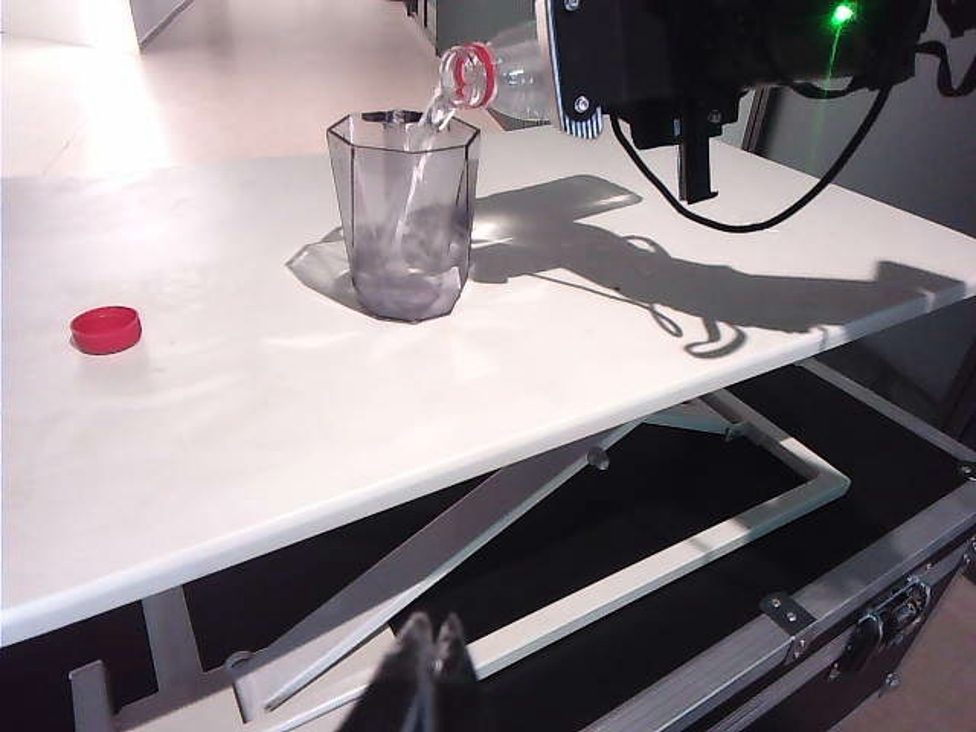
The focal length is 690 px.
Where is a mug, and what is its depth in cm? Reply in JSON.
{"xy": [404, 229], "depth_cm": 37.1}
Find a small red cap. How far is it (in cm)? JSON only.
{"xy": [105, 328], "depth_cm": 36.2}
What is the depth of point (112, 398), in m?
0.332
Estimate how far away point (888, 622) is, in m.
0.653
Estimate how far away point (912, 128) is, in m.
1.151
